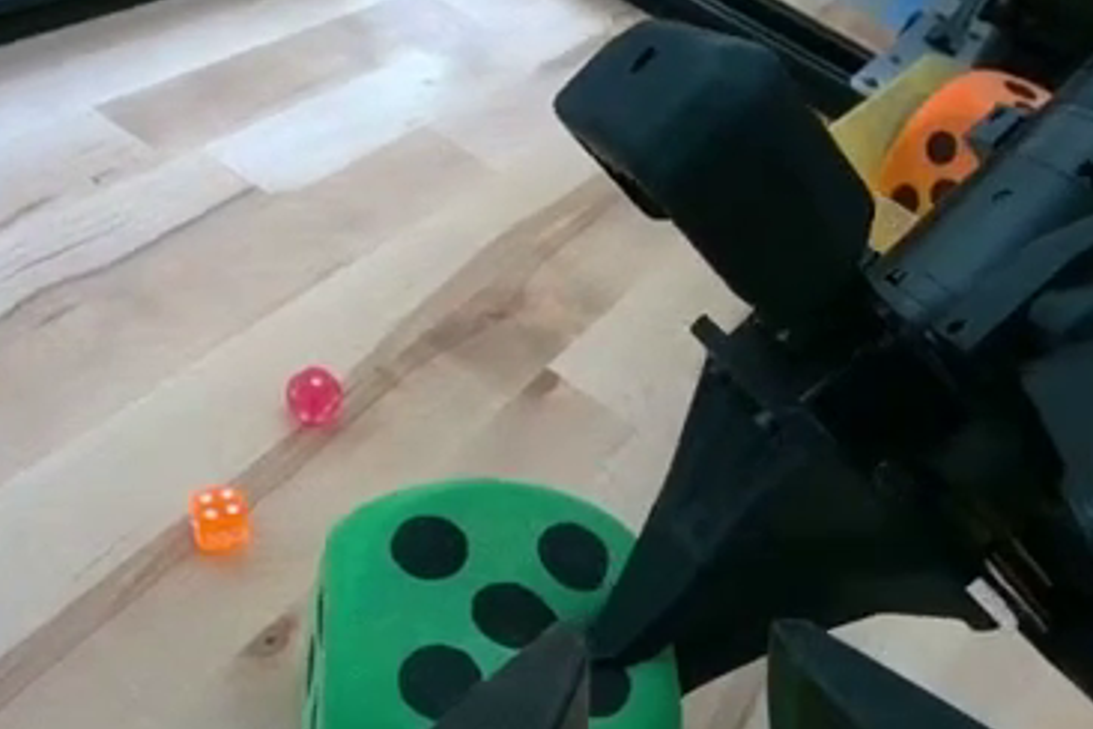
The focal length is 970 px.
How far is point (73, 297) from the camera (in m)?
0.333
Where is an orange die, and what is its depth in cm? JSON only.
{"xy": [219, 509], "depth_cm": 28.3}
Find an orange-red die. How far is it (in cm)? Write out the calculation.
Location: (930, 165)
Edges: (887, 196), (1011, 76)
Size in pixels = sqrt((1011 - 887)^2 + (196 - 76)^2) = 173 px
Physical size ≈ 8.2 cm
Distance = focal length * physical size / size in pixels = 970 * 8.2 / 173 = 46.0 cm
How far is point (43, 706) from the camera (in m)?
0.245
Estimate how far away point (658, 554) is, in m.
0.218
